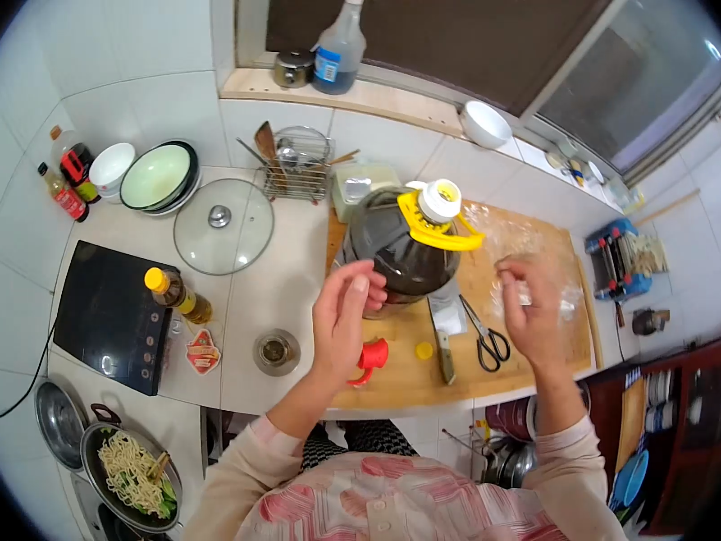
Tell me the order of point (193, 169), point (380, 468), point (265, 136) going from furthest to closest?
point (193, 169) → point (265, 136) → point (380, 468)

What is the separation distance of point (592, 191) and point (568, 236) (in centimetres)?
26.6

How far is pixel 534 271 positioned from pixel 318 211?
0.528 meters

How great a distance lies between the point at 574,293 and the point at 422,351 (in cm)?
68.4

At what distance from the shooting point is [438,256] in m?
0.358

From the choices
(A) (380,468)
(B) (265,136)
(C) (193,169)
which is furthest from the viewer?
(C) (193,169)

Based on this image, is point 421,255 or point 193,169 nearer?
point 421,255

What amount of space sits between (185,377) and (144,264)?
0.874 ft

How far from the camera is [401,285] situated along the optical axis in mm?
350

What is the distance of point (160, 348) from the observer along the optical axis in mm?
437

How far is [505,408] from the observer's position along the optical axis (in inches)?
40.22

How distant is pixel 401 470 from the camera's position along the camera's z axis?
26.3 centimetres

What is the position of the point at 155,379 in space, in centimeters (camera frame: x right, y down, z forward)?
(-41.4, 22.5, 41.3)

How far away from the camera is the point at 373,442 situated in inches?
22.74

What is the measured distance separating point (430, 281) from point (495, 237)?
0.531m

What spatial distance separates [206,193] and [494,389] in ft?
2.916

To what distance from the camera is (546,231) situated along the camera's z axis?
0.843 m

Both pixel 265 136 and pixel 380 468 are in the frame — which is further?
pixel 265 136

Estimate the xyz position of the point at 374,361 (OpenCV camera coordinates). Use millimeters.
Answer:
(26, 177, 523)

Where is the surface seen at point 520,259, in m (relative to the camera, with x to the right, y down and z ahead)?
(0.175, -0.011, 0.267)

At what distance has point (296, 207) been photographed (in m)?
0.662

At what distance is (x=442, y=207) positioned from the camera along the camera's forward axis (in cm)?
29.5
